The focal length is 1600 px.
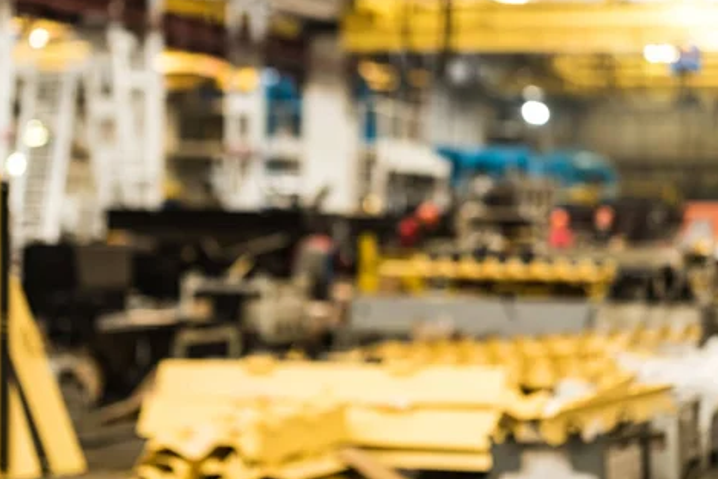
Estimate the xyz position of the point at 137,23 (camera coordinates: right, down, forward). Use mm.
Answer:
(-2588, -2516, 18580)

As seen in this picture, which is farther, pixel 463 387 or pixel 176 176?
pixel 176 176

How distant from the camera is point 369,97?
1099 inches

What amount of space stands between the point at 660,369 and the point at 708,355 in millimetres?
1005

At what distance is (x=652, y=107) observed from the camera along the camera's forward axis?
143ft

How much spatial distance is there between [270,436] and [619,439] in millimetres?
1796

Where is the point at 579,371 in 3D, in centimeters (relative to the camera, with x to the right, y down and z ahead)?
(143, 85, 1039)

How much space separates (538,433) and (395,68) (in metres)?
20.2

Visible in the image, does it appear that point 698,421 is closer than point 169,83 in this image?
Yes

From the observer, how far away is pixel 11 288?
9563mm

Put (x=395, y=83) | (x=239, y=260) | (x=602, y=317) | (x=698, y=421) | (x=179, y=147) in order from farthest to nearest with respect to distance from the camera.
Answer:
(x=395, y=83) > (x=179, y=147) > (x=239, y=260) > (x=602, y=317) > (x=698, y=421)

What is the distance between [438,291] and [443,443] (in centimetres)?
805

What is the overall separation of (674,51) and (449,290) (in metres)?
8.69

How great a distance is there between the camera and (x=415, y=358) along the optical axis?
36.1ft

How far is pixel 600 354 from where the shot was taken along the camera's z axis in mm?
11460

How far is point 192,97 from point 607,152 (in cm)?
2242

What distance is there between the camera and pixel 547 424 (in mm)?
7462

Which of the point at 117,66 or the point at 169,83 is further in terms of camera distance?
the point at 169,83

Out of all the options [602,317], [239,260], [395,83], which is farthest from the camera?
[395,83]

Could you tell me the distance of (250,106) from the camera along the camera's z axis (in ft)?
73.9

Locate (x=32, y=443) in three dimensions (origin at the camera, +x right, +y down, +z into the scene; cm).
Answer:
(-191, 119, 934)

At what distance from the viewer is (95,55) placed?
18.3m

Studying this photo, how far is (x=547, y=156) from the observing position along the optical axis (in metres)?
34.7
